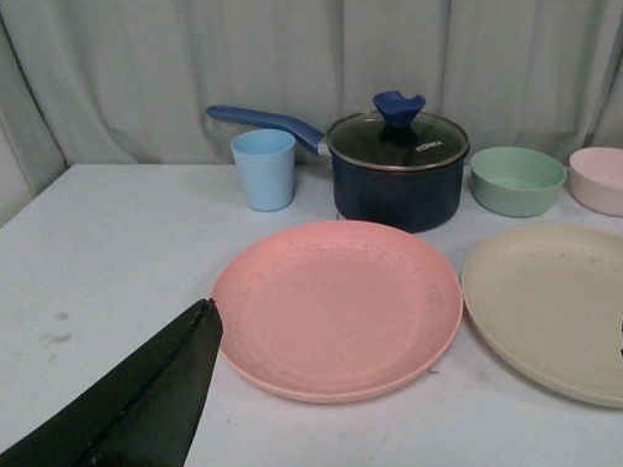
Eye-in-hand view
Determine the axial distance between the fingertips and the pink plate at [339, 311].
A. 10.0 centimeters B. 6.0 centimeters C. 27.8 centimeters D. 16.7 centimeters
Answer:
C
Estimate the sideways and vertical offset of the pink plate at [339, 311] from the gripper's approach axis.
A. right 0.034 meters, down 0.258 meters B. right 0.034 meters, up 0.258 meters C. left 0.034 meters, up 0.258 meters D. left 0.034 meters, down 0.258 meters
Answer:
D
